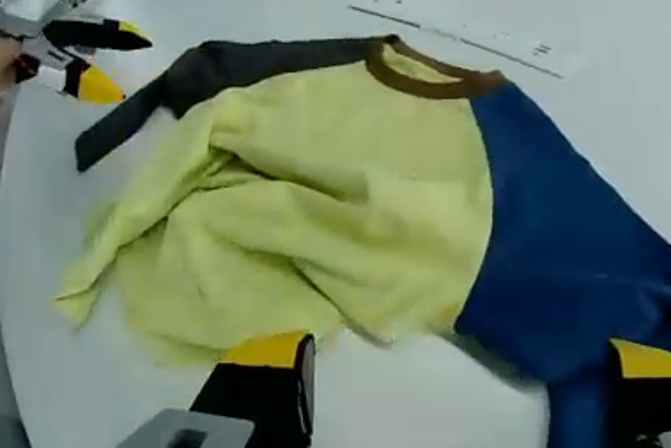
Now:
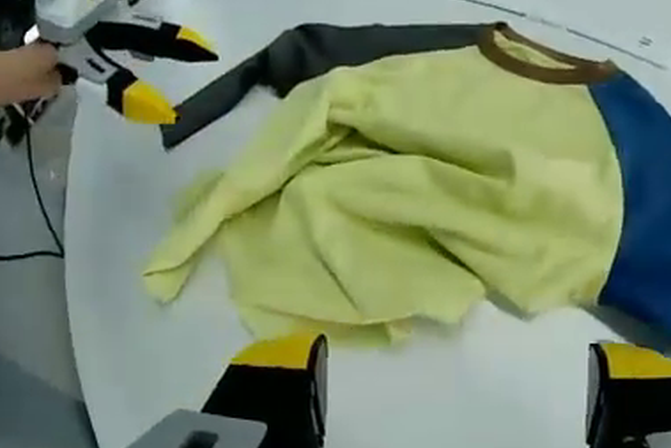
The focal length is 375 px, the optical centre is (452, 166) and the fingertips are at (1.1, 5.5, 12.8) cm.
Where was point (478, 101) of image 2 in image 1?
[355, 121]
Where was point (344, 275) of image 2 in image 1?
[216, 303]
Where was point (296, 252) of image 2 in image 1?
[178, 279]
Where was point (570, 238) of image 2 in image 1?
[427, 264]
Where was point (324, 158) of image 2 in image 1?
[207, 183]
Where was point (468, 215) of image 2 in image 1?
[326, 242]
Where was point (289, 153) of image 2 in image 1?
[173, 179]
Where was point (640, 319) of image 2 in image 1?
[499, 349]
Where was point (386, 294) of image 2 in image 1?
[252, 322]
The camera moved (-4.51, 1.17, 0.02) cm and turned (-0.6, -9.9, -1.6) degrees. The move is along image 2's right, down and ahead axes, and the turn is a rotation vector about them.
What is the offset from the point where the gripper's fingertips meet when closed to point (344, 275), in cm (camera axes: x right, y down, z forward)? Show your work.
Same point in image 1: (216, 303)
Lens distortion: too large to triangulate
Estimated depth: about 18.8 cm
Right of the camera: about -5.7 cm
Down from the camera: about 5.8 cm
From the fingertips = (right, down, depth) - fingertips = (-5.7, 5.8, 18.8) - (1.1, 5.5, 12.8) = (-6.8, 0.3, 6.0) cm
If I closed now, would that point be between the fingertips? no
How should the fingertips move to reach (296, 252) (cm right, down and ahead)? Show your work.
Same point in image 1: (178, 279)
Lens distortion: too large to triangulate
Estimated depth: about 21.0 cm
Right of the camera: about -9.5 cm
Down from the camera: about 5.2 cm
From the fingertips = (right, down, depth) - fingertips = (-9.5, 5.2, 21.0) - (1.1, 5.5, 12.8) = (-10.6, -0.3, 8.2) cm
If I closed now, would that point be between the fingertips? no
